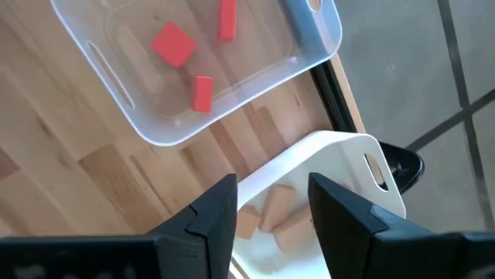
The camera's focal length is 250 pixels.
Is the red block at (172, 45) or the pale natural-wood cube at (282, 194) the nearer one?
The red block.
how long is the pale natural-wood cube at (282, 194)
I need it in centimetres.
6.3 cm.
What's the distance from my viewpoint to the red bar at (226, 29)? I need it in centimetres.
24.3 cm.
